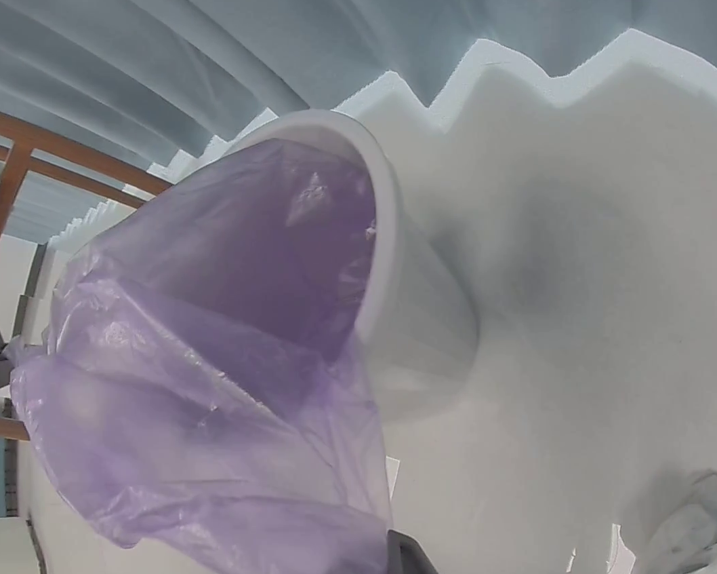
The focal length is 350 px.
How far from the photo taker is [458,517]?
0.959ft

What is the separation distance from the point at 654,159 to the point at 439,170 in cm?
24.9

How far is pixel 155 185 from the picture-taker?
0.496 metres

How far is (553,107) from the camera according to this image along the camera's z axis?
37.2 centimetres

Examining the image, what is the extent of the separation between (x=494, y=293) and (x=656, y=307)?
0.160 m

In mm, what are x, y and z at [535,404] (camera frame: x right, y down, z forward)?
(167, 106, 292)

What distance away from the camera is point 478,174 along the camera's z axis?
40.5 cm

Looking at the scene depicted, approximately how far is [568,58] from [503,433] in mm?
422

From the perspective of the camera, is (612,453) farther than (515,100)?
No

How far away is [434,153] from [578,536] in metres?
0.463

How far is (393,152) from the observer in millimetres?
493

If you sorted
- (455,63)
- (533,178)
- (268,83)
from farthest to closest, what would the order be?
1. (268,83)
2. (455,63)
3. (533,178)

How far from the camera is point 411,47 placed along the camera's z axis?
382mm

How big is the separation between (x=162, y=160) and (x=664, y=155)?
3.337 ft

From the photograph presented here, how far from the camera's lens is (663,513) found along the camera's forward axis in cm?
19.1

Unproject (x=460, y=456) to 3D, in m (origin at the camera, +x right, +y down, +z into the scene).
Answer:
(0.103, 0.168, 0.314)

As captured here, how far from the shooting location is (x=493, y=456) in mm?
296

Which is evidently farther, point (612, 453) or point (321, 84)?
point (321, 84)

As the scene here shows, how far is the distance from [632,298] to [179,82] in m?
0.736

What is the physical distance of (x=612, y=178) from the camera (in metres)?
0.311

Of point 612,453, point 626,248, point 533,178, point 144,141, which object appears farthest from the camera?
point 144,141

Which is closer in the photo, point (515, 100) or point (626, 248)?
point (626, 248)

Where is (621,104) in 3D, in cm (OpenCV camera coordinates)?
(28.9, -22.3, 32.4)
